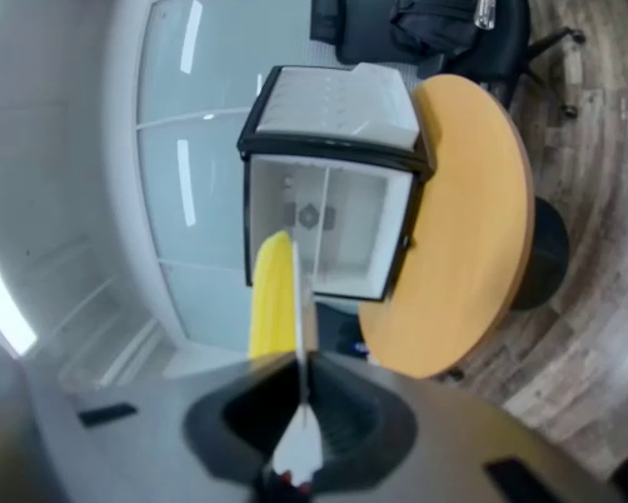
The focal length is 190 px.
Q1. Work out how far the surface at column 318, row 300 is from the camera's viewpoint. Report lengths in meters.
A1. 1.428 meters.

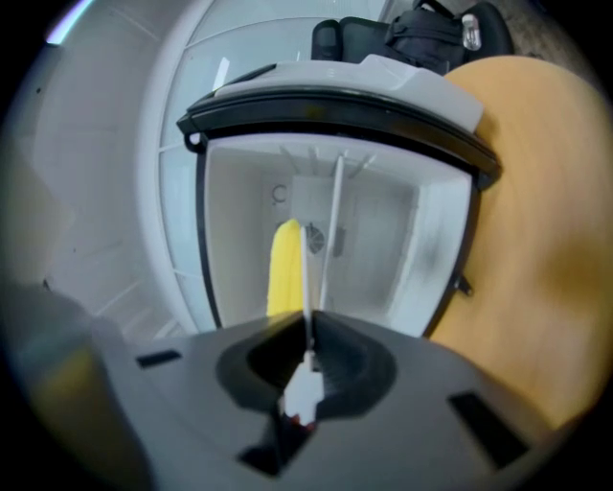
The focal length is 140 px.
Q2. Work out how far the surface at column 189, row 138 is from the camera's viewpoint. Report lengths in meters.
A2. 0.139 meters.

